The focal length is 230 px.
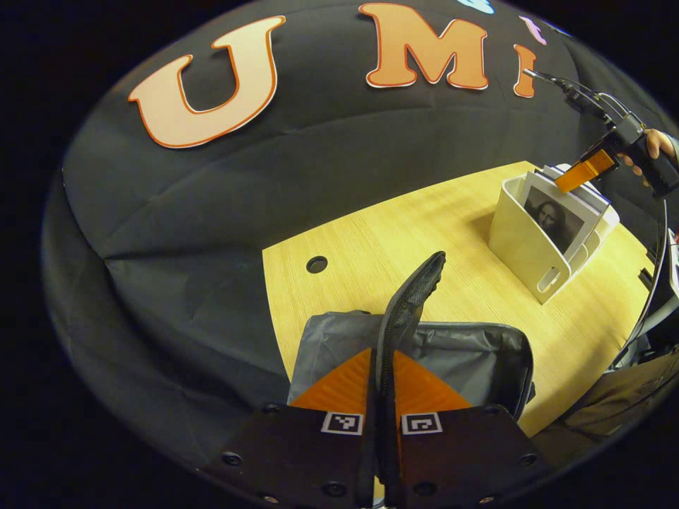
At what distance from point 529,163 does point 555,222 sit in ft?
2.614

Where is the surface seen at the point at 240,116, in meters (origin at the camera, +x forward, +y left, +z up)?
(0.353, 0.219, 0.317)

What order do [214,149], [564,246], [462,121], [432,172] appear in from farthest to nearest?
[432,172], [462,121], [214,149], [564,246]

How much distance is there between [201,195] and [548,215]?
0.776 meters

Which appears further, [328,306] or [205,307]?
[205,307]

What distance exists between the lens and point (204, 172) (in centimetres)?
42.8

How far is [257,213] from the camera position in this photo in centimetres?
57.9

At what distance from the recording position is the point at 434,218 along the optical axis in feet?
2.017

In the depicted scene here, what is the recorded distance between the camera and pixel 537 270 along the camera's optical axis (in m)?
0.347

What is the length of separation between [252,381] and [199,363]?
222mm

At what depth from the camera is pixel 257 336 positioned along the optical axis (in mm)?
694

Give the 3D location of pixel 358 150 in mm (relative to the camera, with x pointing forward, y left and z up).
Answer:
(521, -40, 300)

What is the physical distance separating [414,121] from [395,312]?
1.893 feet

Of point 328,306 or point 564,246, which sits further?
point 328,306

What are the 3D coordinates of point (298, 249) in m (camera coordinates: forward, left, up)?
(0.658, 0.120, 0.015)

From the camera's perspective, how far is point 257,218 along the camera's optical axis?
59.3 centimetres

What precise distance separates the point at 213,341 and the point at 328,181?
0.725 m

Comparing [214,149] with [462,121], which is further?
[462,121]

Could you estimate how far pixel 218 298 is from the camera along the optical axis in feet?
2.332

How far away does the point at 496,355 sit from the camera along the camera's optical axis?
29.6cm

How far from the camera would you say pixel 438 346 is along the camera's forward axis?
0.347 metres

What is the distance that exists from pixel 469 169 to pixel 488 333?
0.678 m

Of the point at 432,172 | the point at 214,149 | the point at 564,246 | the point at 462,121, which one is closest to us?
the point at 564,246
